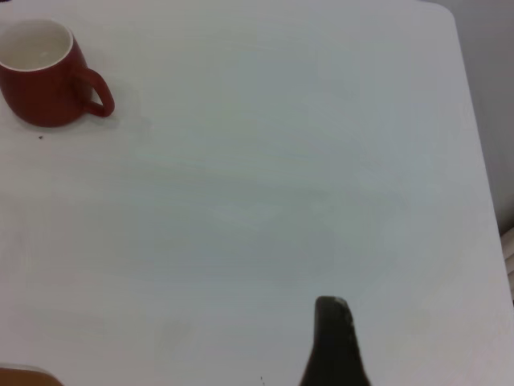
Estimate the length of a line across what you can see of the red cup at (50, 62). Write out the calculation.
Real span ≈ 10.7 cm
Opposite edges: (41, 20), (63, 124)
Span in pixels = √((63 − 41)² + (124 − 20)²) = 106 px
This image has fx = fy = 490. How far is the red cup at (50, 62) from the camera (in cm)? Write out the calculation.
Depth = focal length × real span ÷ span in pixels = 490 × 10.7 ÷ 106 = 49.5 cm
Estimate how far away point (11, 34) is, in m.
0.498
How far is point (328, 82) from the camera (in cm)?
61.0
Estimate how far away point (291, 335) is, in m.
0.450
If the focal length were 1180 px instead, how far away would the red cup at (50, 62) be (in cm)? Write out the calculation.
Depth = focal length × real span ÷ span in pixels = 1180 × 10.7 ÷ 106 = 119.1 cm
